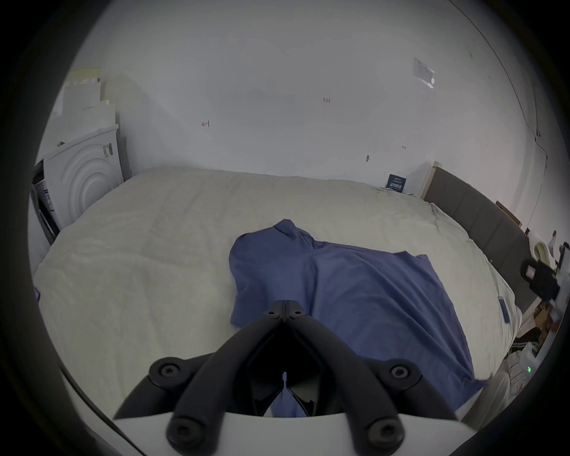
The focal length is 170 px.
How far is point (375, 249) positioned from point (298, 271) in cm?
26.8

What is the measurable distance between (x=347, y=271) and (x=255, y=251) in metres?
0.218

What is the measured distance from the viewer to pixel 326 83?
665mm

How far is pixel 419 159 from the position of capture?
0.927 m

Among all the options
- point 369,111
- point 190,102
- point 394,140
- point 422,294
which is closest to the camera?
point 422,294

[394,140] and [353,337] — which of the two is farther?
[394,140]

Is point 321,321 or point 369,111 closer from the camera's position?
point 321,321

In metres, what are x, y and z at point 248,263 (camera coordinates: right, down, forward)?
(-0.079, 0.074, 0.345)

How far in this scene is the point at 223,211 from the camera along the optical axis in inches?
20.14

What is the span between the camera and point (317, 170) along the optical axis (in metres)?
0.960

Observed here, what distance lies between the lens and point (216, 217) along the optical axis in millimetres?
477

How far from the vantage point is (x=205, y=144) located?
81.0 centimetres

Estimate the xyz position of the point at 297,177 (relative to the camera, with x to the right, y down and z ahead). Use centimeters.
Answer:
(6.9, -28.3, 90.2)

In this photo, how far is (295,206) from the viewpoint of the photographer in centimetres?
60.7

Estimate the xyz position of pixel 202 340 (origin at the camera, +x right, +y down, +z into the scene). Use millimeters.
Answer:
(-133, 179, 210)

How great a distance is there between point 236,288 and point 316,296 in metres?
0.154

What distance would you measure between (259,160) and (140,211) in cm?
66.8

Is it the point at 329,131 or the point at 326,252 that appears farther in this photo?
the point at 329,131

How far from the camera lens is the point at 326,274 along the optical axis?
35.5cm

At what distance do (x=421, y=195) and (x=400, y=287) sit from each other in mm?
1127

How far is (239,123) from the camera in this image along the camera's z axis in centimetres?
76.9

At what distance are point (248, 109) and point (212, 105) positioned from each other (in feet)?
0.667

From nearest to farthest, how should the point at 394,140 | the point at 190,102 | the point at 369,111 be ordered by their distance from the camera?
1. the point at 190,102
2. the point at 369,111
3. the point at 394,140
